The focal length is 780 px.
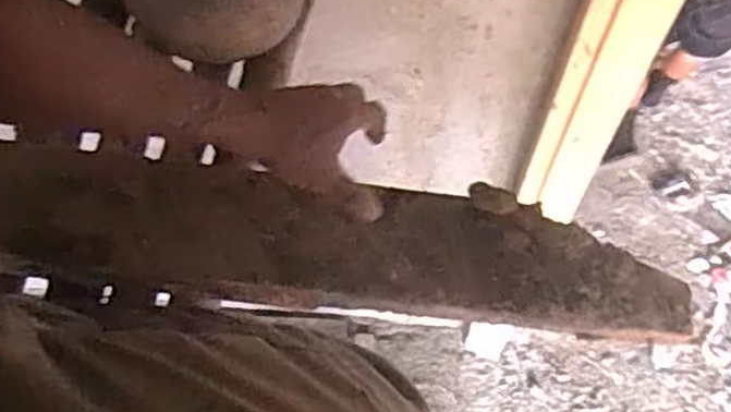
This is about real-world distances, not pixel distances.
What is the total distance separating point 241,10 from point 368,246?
0.266 meters

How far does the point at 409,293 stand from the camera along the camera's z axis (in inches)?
26.69

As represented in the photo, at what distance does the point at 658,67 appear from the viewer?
7.917 ft

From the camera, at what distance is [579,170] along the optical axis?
1.294m

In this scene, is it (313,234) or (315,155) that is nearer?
(315,155)

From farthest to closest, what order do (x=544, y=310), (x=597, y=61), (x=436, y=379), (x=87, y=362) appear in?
(x=436, y=379), (x=597, y=61), (x=544, y=310), (x=87, y=362)

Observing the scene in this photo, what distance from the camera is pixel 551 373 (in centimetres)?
223.3

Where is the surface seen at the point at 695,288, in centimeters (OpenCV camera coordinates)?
(100.8, 25.1, 232.4)

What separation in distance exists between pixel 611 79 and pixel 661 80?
1476mm

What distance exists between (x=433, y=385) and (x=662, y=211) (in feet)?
2.979

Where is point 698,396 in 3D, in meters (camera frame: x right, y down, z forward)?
(0.964, 0.550, 2.201)

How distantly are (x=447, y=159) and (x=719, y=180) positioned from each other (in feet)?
4.603

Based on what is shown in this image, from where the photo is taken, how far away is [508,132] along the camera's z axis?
4.459ft

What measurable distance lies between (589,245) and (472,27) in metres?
0.528

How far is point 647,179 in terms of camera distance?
93.32 inches

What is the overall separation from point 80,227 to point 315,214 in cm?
20.8

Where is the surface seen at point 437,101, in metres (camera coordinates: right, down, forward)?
(0.119, -0.171, 1.283)

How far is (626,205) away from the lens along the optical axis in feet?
7.932

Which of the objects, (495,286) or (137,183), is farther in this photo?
(137,183)

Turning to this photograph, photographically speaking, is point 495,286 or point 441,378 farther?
point 441,378

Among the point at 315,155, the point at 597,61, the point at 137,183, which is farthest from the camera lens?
the point at 597,61

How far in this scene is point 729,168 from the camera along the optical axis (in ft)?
8.059

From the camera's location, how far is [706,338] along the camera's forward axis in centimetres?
225.2
